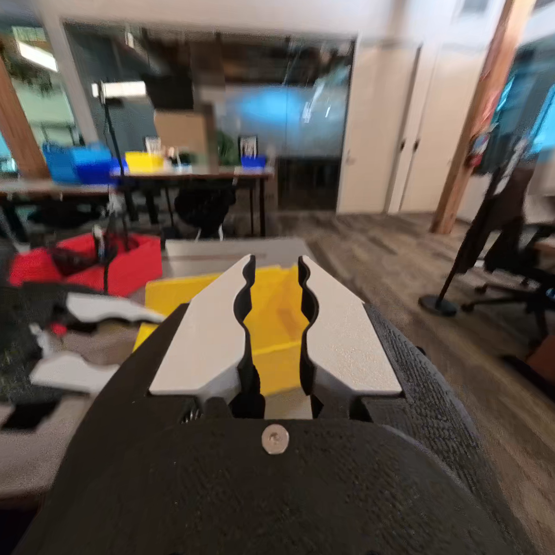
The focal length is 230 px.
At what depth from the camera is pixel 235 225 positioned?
3.50 meters

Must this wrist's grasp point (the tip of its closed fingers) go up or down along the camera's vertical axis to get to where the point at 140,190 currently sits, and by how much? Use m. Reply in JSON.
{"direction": "up", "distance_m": 0.657}

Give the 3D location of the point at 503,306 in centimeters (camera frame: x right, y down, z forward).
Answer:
(169.0, 21.9, 173.8)

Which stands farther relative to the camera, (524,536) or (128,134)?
(128,134)

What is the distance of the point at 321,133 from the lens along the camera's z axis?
3706mm

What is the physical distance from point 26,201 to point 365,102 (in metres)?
4.27

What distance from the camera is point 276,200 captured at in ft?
13.68

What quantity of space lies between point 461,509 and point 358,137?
4.56 metres

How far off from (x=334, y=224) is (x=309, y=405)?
3.59m

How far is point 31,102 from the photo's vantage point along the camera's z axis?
10.701 ft

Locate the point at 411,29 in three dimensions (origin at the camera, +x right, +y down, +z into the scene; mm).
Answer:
(1821, -3380, 3172)

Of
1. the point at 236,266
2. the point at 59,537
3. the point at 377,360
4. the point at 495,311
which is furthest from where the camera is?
the point at 495,311

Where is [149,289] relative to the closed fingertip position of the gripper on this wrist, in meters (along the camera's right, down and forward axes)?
(-0.222, 0.035, 0.251)

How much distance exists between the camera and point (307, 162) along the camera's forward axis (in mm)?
3894

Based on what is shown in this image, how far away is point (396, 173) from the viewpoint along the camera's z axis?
13.250 feet

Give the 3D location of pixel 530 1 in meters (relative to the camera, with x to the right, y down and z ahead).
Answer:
(2.348, -2.563, 2.163)

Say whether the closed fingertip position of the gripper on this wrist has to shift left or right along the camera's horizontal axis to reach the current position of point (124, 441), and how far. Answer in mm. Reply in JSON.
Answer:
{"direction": "left", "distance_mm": 35}

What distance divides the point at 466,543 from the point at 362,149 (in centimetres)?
459.9

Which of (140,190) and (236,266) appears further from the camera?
(140,190)

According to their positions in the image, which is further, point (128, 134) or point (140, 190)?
point (128, 134)

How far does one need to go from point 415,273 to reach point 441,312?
2.202ft

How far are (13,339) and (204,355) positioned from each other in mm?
206

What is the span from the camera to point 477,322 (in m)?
1.58

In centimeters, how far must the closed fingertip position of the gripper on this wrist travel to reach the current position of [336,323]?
7.8

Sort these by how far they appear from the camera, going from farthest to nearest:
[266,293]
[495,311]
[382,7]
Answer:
[382,7]
[495,311]
[266,293]

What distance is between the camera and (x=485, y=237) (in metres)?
1.53

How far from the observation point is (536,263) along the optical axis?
4.376ft
